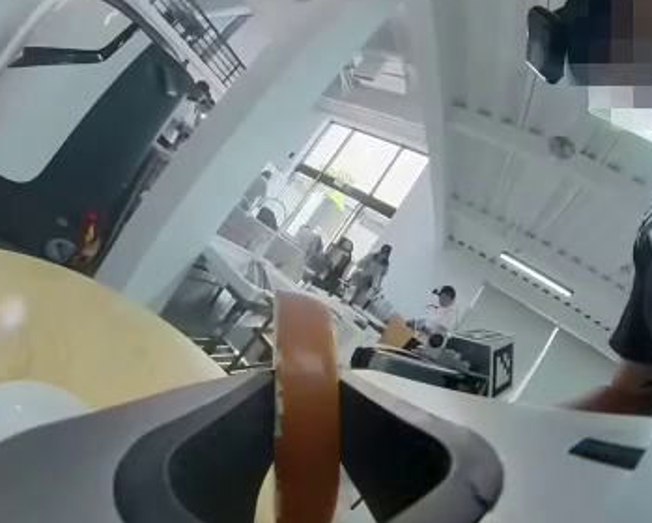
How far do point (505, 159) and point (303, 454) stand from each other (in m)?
2.797

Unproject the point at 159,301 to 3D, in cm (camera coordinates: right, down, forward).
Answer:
(-58.6, 15.5, 91.1)

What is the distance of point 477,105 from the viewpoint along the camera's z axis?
1853mm

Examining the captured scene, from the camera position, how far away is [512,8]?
3.325 ft

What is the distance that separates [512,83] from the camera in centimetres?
147.2

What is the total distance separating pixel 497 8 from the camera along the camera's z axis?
1066mm

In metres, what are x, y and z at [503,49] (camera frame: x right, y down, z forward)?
(1.120, -1.255, 1.291)

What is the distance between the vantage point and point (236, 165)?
0.841 metres

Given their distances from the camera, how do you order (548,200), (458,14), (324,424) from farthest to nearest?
(548,200), (458,14), (324,424)

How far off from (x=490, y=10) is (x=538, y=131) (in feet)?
3.163

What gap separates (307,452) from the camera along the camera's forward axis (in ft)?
0.294

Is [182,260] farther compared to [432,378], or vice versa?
[182,260]

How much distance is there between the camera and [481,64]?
149.9cm

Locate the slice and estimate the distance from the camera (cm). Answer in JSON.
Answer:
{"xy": [307, 411], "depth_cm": 9.3}

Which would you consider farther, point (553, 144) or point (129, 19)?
point (553, 144)

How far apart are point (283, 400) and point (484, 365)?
24.8 cm

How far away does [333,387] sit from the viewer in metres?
0.097

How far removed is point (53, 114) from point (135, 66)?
0.319 metres
